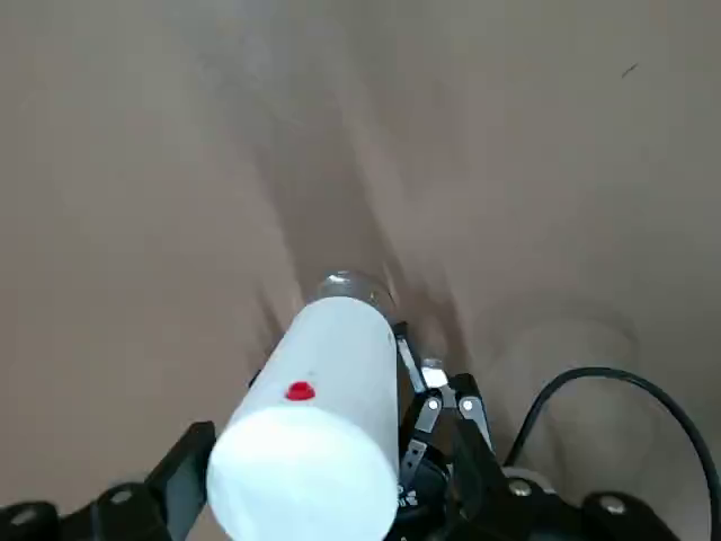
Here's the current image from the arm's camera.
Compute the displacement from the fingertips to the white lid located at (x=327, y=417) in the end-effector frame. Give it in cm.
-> 0.1cm left; 1.8cm up; 3.3cm back.
